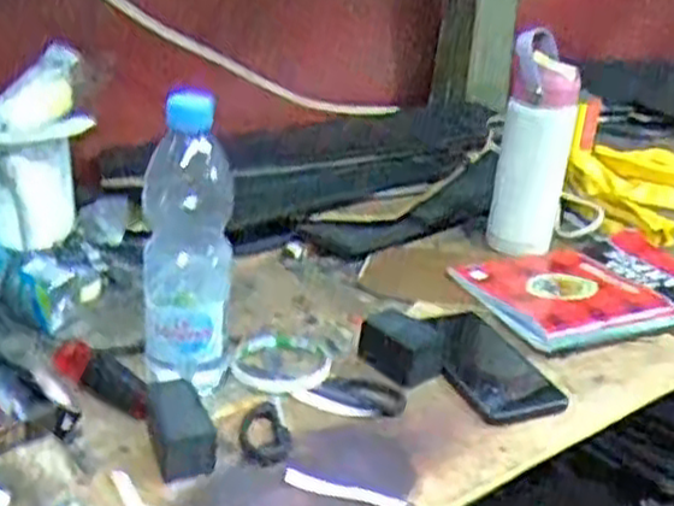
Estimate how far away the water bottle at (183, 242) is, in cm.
66.4
